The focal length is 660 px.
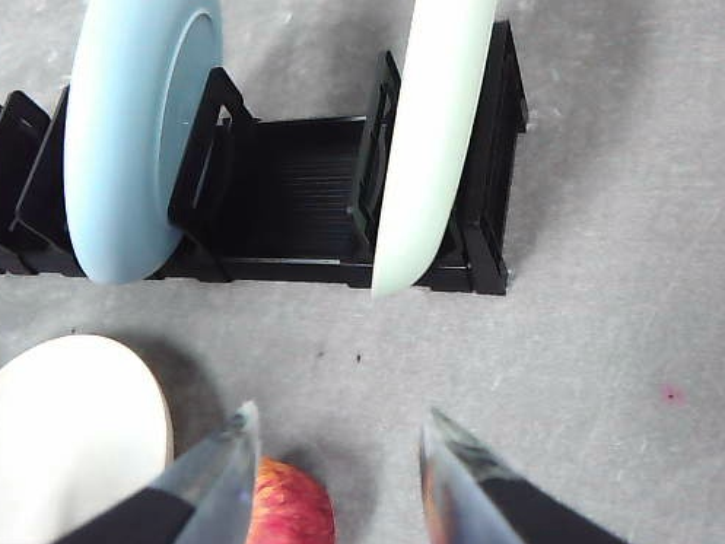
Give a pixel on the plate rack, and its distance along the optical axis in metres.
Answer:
(286, 193), 0.444 metres

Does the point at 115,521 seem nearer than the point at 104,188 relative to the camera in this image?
Yes

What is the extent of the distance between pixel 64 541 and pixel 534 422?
28.4 cm

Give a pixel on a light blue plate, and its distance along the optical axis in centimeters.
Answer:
(139,113), 29.6 centimeters

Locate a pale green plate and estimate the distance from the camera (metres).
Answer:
[433, 113], 0.229 metres

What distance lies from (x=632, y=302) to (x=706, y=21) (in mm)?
181

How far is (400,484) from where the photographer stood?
34.0 cm

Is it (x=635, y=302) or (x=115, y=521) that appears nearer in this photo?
(x=115, y=521)

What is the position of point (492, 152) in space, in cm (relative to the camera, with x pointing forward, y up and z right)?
(32.3, 5.8, 6.3)

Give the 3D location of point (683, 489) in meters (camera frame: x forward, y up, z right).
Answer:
(0.297, -0.097, 0.143)

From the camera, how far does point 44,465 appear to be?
42.1 centimetres

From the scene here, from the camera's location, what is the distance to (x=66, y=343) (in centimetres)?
42.6

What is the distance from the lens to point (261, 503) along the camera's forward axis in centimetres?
29.0

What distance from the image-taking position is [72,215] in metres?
0.30

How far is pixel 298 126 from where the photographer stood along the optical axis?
1.454 feet

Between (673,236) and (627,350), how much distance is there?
0.216ft

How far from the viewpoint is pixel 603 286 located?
0.35 m

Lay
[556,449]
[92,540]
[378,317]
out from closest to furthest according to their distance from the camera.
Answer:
[92,540] → [556,449] → [378,317]

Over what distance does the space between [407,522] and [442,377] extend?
0.08m

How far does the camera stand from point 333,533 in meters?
0.33
